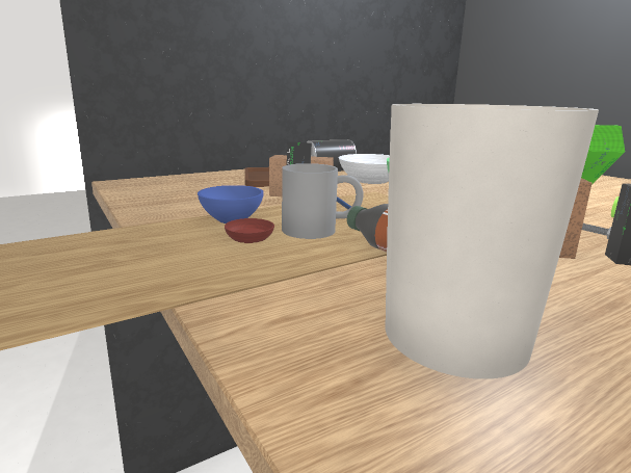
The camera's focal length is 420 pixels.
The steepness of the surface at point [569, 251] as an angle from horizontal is 90°.
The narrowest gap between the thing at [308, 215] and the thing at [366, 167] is 0.27 m.
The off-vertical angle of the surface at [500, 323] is 3°.
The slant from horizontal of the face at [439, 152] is 88°.
